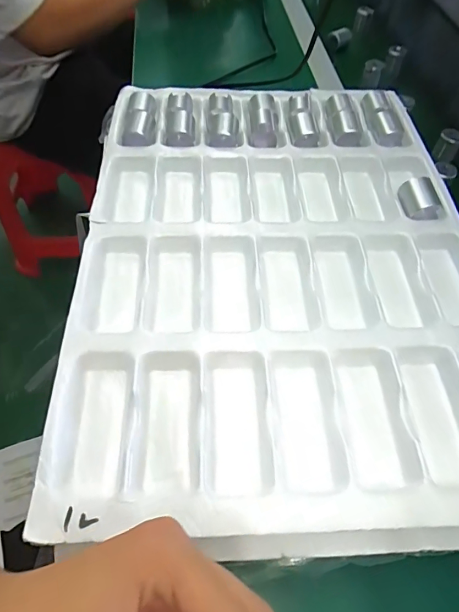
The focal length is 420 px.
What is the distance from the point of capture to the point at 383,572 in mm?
307

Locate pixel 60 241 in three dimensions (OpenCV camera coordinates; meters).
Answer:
(-0.501, -0.190, 1.236)

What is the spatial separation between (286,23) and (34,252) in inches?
36.26

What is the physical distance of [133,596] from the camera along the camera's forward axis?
16.2cm

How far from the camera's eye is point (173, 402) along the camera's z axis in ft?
0.950

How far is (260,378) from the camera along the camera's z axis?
0.294 metres

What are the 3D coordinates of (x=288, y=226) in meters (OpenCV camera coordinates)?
(0.050, -0.068, 0.360)

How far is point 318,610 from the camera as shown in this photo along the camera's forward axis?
298 mm

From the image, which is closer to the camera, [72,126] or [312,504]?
[312,504]

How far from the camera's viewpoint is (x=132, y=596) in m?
0.162

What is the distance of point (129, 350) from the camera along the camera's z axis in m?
0.291

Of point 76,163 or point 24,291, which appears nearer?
point 76,163

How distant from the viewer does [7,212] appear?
1.178m

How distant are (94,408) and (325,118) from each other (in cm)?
38.0

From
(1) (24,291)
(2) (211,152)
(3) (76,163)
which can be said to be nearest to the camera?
(2) (211,152)

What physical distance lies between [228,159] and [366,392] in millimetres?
260

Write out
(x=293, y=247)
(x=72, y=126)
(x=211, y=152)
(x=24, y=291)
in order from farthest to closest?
(x=24, y=291) > (x=72, y=126) > (x=211, y=152) > (x=293, y=247)

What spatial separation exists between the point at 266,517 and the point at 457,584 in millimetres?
175

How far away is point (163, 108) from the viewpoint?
452mm

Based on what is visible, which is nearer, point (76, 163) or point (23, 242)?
point (76, 163)

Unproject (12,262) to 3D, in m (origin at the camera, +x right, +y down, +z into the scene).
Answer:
(-0.657, -0.131, 1.268)

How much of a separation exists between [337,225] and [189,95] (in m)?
0.234

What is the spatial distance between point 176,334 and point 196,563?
6.16 inches
